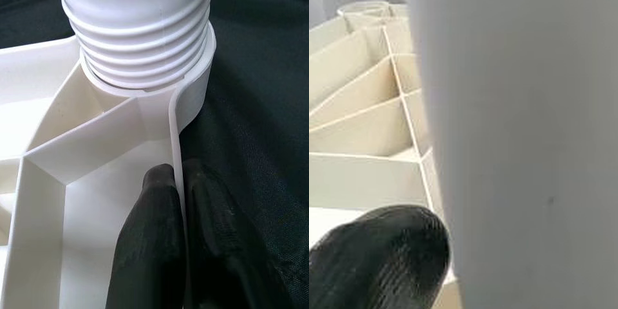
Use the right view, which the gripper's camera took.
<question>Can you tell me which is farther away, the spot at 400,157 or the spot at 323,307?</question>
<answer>The farther one is the spot at 400,157.</answer>
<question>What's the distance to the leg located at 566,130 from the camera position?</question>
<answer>About 63 millimetres from the camera.</answer>
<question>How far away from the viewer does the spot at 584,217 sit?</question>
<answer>Roughly 66 millimetres.</answer>
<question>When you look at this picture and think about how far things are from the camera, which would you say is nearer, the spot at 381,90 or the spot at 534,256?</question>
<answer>The spot at 534,256, by the look of it.</answer>
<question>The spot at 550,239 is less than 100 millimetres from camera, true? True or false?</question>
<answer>True</answer>
